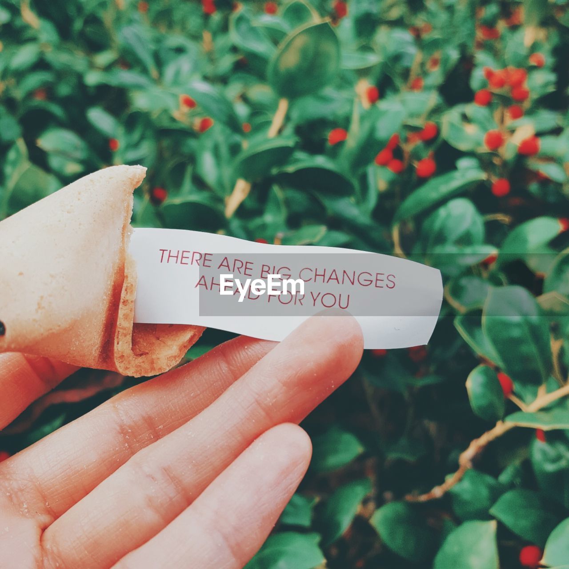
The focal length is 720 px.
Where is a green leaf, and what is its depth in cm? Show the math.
Location: (518, 333)
Endpoints: (500, 287), (538, 384)
Apparent size = √((538 - 500)² + (384 - 287)²) = 104 px
Actual size ≈ 3.4 cm
Distance from the camera = focal length · actual size / apparent size = 720 · 3.4 / 104 = 23.5 cm
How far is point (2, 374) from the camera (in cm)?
24.3
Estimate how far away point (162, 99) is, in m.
0.284
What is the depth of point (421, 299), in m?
0.236
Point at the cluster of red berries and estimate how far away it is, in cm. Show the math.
Location: (388, 156)
Endpoints: (391, 135), (391, 171)
Apparent size = 171 - 135 = 36 px
Actual size ≈ 1.5 cm
Distance from the camera = focal length · actual size / apparent size = 720 · 1.5 / 36 = 30.0 cm
